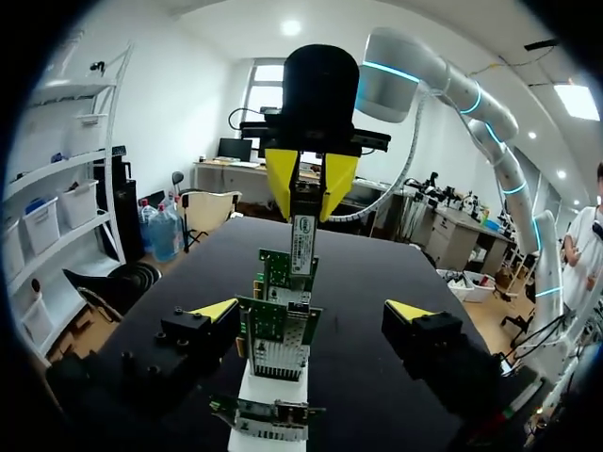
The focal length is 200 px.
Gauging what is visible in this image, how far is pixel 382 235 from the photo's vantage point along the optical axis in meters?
2.992

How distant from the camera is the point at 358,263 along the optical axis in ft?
1.673

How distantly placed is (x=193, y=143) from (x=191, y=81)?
2.998 feet

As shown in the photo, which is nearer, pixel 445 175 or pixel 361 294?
pixel 361 294

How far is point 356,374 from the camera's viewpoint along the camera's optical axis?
8.51 inches

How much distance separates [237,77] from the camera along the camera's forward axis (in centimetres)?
245.8

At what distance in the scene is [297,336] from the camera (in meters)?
0.144

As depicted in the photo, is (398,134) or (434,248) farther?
(398,134)

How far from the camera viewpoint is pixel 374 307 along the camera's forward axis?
356 millimetres

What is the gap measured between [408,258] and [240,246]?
50.8 cm

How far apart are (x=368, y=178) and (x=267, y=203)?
1.635 meters

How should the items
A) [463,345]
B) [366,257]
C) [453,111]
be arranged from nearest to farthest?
[463,345] → [366,257] → [453,111]

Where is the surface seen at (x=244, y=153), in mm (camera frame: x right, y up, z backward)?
(-1036, 1193, -2817)

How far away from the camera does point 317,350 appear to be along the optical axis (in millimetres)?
250

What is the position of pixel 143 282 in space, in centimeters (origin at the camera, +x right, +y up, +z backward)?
(-64.0, -19.9, -53.9)

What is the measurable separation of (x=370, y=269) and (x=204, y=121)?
2.997 metres

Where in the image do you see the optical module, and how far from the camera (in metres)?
[302, 243], 0.134 metres

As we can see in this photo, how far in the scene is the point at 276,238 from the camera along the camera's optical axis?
22.09 inches
